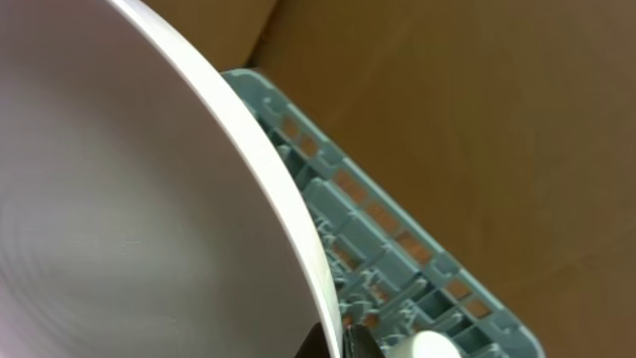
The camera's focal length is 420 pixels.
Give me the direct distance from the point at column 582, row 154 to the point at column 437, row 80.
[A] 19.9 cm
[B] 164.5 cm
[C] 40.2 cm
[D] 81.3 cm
[A]
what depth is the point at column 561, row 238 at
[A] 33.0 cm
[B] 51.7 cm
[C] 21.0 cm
[B]
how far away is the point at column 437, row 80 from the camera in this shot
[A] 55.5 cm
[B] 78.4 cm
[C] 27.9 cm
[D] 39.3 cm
[A]
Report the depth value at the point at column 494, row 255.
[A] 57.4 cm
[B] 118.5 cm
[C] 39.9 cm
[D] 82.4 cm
[A]
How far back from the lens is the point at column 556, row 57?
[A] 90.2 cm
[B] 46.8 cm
[B]
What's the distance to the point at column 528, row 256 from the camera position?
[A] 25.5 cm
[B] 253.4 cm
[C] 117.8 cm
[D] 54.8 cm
[D]
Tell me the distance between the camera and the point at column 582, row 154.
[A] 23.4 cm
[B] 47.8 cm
[B]
